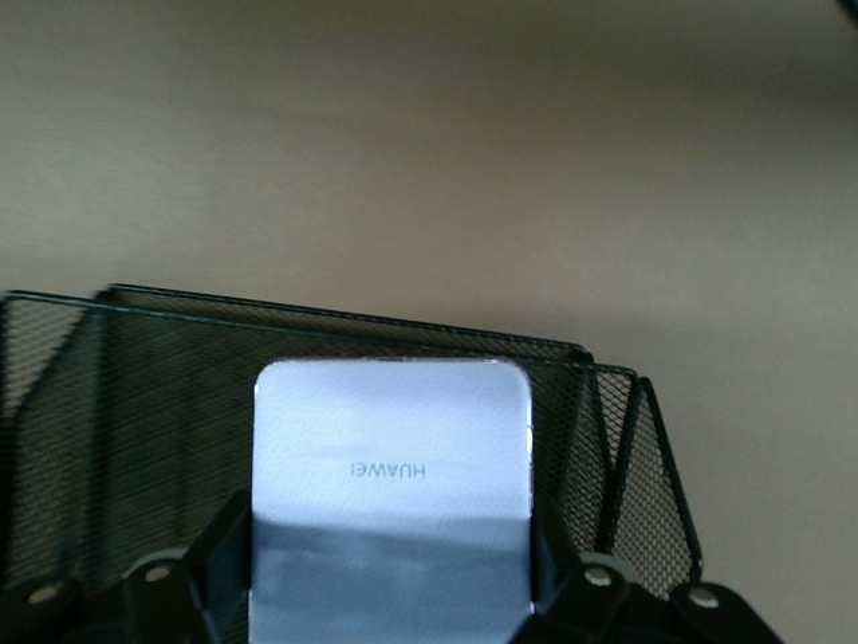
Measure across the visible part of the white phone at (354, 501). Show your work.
Real size ~ 7.5 cm
Edge pixels: (252, 501), (531, 501)
Size in pixels = 531 - 252 = 279 px
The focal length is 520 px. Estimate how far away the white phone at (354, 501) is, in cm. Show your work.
Depth = focal length * real size / size in pixels = 520 * 7.5 / 279 = 14.0 cm
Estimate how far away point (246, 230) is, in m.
0.254
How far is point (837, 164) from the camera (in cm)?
28.0
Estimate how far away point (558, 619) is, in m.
0.092
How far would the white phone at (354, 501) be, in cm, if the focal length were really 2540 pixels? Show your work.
Depth = focal length * real size / size in pixels = 2540 * 7.5 / 279 = 68.3 cm
